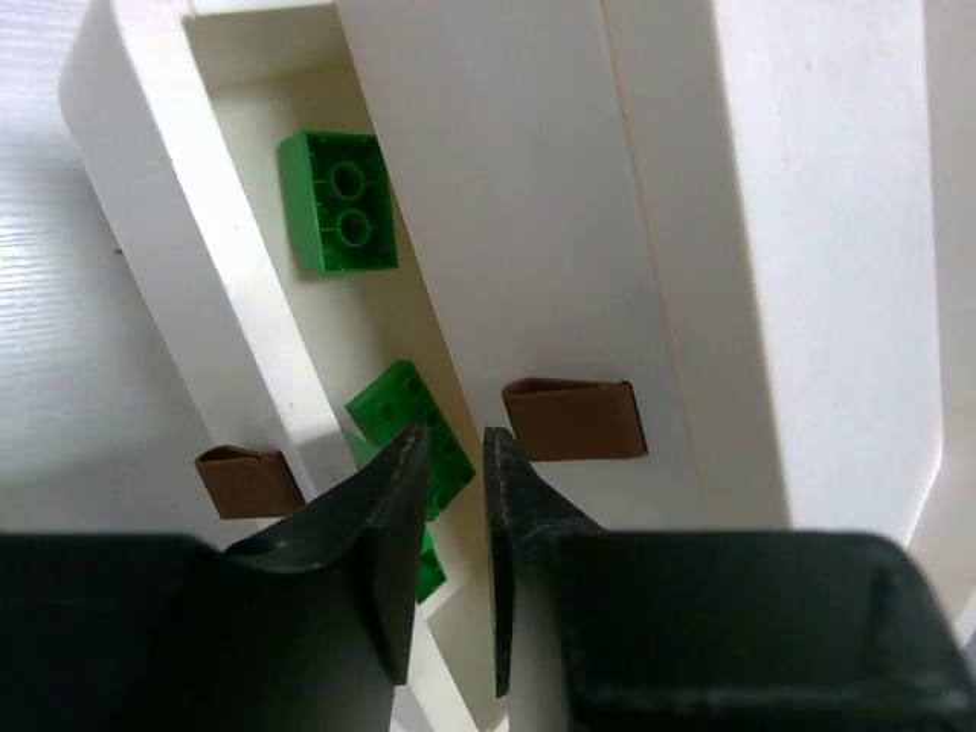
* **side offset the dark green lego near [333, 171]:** Left: 44 mm
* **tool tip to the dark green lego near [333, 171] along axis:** 99 mm
